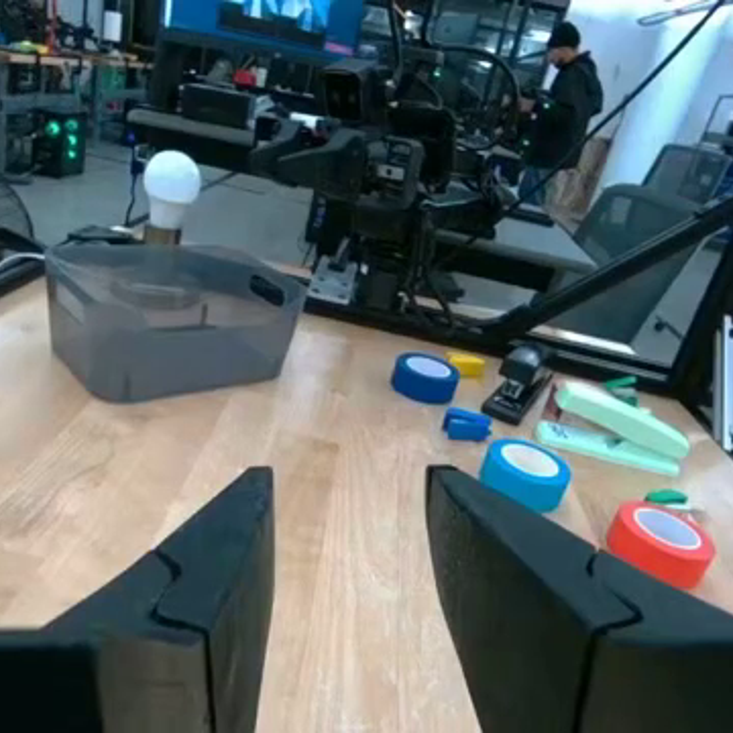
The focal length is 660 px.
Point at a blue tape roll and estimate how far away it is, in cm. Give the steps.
Location: (522, 471)
Edge pixels: (488, 454), (564, 492)
Apparent size = sqrt((564 - 488)**2 + (492 - 454)**2) = 85 px
True size ~ 5.8 cm
Distance from the camera = focal length * true size / apparent size = 660 * 5.8 / 85 = 45.0 cm
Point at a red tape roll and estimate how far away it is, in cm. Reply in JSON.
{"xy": [658, 540], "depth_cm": 42.5}
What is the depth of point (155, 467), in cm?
43.5
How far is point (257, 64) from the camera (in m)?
1.193
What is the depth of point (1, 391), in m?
0.482
